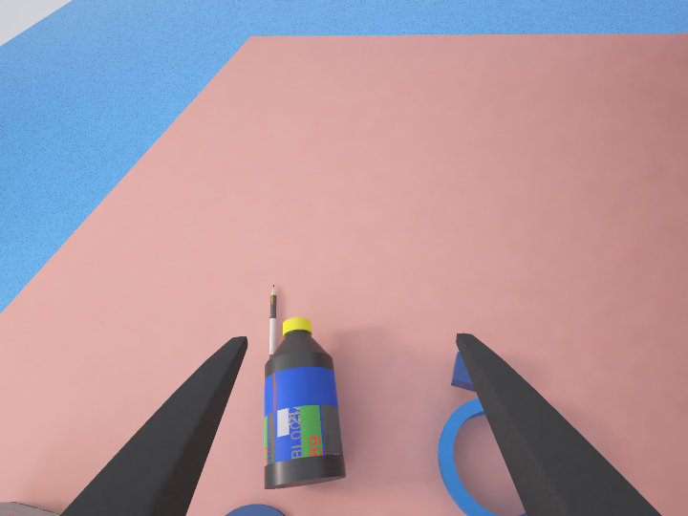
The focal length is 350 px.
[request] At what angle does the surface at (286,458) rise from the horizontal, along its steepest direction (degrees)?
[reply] 11
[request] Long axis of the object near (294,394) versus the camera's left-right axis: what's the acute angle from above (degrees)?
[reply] 83
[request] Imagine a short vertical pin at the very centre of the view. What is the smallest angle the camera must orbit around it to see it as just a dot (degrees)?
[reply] 35
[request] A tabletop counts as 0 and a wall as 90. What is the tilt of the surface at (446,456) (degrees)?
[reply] 0
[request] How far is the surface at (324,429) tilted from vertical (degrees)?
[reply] 44
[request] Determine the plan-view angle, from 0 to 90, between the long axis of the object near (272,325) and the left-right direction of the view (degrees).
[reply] 84
